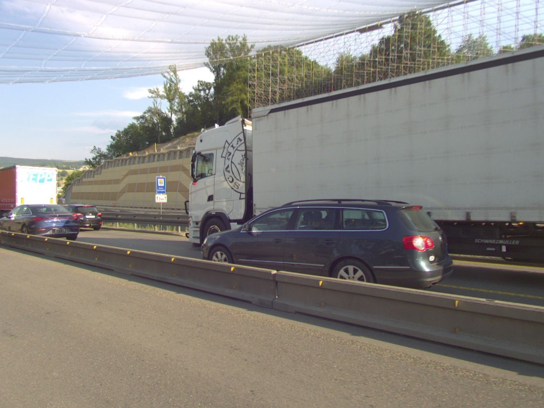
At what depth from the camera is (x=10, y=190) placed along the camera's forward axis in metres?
22.9

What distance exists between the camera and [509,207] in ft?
22.0

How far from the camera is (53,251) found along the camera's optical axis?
9.84 m

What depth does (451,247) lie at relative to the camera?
481 centimetres

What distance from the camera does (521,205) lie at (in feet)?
21.7

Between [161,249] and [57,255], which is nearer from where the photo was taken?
[57,255]

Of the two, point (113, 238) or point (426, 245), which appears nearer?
point (426, 245)

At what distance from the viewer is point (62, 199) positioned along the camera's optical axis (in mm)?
24491

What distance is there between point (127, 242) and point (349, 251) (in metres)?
10.8

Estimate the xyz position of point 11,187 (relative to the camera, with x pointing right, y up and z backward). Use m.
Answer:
(-17.28, 1.04, -22.77)

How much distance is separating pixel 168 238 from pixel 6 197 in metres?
15.8

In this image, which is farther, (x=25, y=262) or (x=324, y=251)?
(x=25, y=262)

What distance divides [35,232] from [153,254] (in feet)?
17.6

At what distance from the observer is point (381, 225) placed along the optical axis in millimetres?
5246

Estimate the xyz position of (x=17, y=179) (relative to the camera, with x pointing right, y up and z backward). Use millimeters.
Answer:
(-16530, 1556, -22368)

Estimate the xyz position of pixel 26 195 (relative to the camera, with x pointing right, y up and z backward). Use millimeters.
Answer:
(-16229, 511, -22831)

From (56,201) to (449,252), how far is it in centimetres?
2587

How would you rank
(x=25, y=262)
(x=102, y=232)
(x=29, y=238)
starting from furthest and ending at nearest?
(x=102, y=232) → (x=29, y=238) → (x=25, y=262)

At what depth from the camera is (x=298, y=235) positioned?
6.00 metres

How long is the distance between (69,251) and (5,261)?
165cm

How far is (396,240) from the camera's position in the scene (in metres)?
5.13

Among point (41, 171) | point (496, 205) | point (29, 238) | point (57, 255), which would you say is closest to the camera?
point (496, 205)

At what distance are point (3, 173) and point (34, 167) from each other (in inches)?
119
